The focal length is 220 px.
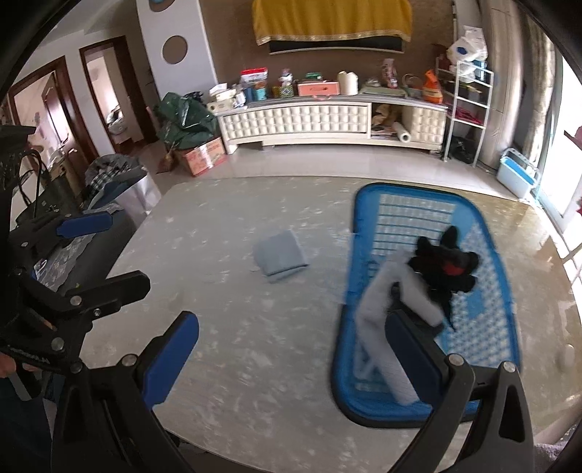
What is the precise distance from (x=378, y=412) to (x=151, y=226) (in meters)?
0.588

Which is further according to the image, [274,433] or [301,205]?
[301,205]

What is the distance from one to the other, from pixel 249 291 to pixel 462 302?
0.307 meters

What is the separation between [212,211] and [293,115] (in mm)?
1210

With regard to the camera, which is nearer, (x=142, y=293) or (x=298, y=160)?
(x=142, y=293)

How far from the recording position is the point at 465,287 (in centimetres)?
17.6

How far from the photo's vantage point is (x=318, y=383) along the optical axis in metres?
0.234

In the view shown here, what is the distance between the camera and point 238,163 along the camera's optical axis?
4.946 feet

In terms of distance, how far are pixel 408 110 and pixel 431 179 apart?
0.579 metres

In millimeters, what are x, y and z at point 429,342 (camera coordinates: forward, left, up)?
(72, -55, -38)

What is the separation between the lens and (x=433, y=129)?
1206 millimetres

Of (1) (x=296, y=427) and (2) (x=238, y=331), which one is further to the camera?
(2) (x=238, y=331)

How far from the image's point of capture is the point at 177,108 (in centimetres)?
126.6

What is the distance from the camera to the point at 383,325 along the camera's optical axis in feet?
0.695

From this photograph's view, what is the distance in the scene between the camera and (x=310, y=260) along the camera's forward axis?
1.174 feet

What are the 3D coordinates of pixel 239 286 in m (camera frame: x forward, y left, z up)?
(0.343, 0.083, -0.060)

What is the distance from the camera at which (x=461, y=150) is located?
1236 mm
